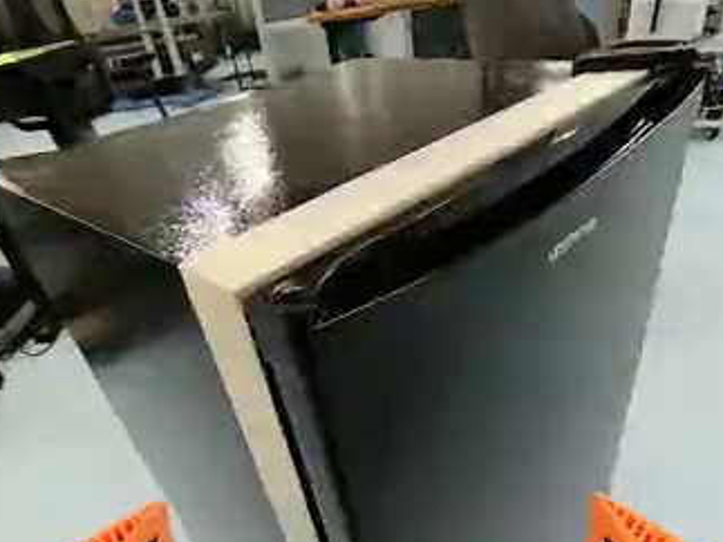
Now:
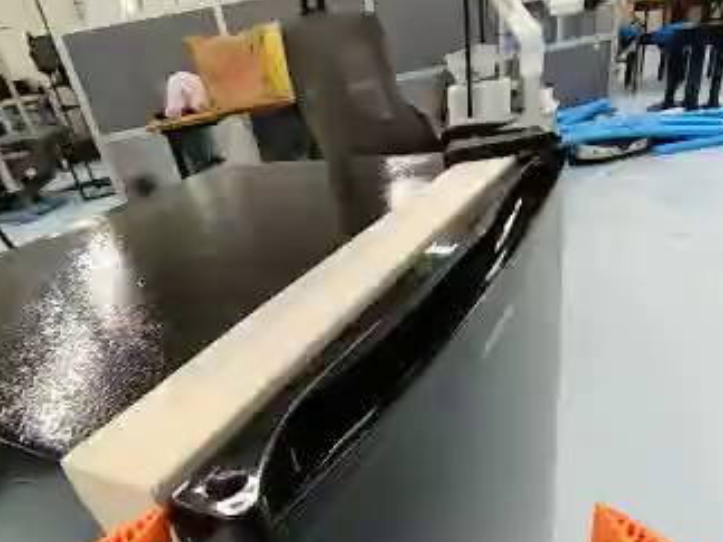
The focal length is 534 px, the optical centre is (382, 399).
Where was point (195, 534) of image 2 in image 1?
[260, 326]
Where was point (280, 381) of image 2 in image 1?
[352, 233]
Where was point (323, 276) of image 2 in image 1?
[415, 160]
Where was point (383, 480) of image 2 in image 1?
[423, 334]
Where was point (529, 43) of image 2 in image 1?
out of view
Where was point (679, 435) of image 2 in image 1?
out of view
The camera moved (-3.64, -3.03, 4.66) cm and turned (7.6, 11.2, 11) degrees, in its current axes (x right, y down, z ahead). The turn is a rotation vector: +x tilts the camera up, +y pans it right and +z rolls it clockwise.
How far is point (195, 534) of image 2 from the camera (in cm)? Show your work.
Match in image 1: (260, 326)
Lens distortion: small
Corrected for the turn = (260, 326) rotated by (-7.6, -11.2, -11) degrees = (139, 431)
Parallax in y = 431 - 534 = -103 px
Pixels from centre = 431 - 399 = 32 px
Depth = (focal length · move down - pixels from centre · move ahead) / parallax = (534 · (-3.03) - 32 · 4.66) / (-103) = (-1618.02 - 149.12) / (-103) = -1767.14 / (-103) = 17.2 cm
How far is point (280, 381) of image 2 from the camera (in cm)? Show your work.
Match in image 1: (352, 233)
Lens distortion: small
Corrected for the turn = (352, 233) rotated by (-7.6, -11.2, -11) degrees = (223, 322)
Parallax in y = 322 - 381 = -59 px
Pixels from centre = 322 - 399 = -77 px
Depth = (focal length · move down - pixels from centre · move ahead) / parallax = (534 · (-3.03) - (-77) · 4.66) / (-59) = (-1618.02 - (-358.82)) / (-59) = -1259.2 / (-59) = 21.3 cm
